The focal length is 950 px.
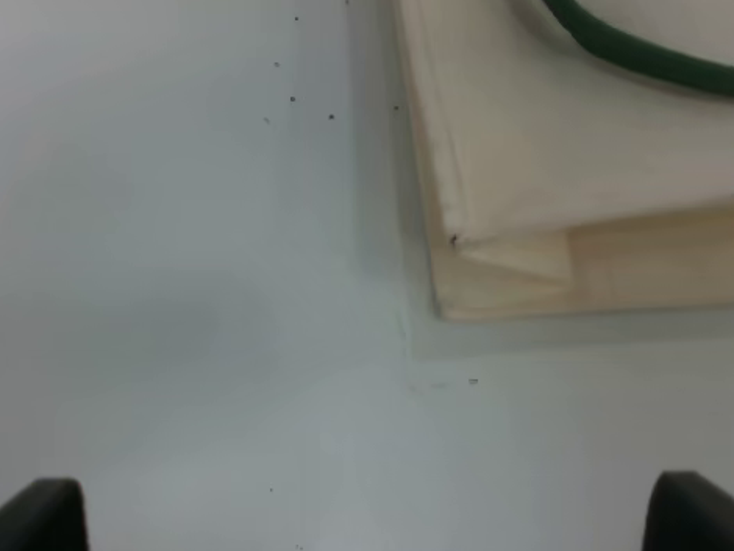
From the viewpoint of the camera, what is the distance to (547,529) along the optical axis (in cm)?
37.3

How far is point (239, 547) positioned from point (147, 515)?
0.04 m

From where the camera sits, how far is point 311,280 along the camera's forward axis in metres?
0.44

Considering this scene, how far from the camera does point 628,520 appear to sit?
1.231 ft

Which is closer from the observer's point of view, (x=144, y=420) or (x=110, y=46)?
(x=144, y=420)

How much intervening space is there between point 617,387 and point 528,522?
0.07 m

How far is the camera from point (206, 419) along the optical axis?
401 mm

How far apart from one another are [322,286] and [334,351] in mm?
36

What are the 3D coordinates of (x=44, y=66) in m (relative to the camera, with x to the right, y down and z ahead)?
(-0.178, -0.115, 0.525)

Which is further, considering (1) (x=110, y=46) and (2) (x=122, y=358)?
(1) (x=110, y=46)

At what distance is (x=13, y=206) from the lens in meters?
0.47

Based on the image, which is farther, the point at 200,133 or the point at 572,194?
the point at 200,133

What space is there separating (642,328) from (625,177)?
6.8 cm

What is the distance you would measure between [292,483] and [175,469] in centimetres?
4.9

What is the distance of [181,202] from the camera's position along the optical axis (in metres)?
0.47

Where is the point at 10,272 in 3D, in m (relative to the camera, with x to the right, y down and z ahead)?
(-0.169, -0.001, 0.446)

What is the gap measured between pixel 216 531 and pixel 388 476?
0.07m

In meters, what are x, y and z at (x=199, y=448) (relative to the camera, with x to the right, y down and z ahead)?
(-0.070, 0.073, 0.393)

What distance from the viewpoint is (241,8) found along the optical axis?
54.9 cm

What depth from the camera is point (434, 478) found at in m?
0.39

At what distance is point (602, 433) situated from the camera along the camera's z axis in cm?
39.6
